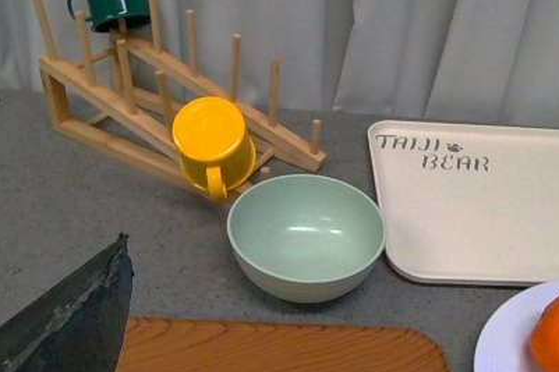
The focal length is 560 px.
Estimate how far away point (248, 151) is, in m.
0.536
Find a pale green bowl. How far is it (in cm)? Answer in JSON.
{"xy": [305, 236], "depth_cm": 53.0}
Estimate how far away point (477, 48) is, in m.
0.689
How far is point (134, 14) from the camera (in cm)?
65.9
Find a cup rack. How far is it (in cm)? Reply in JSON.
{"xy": [115, 101], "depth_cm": 59.6}
